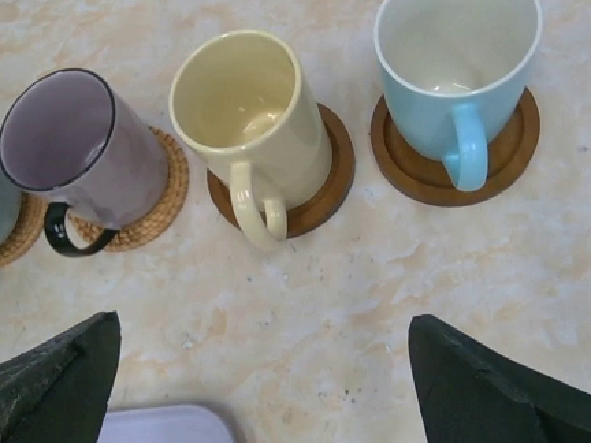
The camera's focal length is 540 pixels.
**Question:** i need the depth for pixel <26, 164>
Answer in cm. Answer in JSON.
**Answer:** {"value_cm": 36.1}

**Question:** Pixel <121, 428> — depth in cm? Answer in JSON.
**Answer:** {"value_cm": 35.9}

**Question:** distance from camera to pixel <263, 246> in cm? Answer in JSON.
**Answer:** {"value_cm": 32.0}

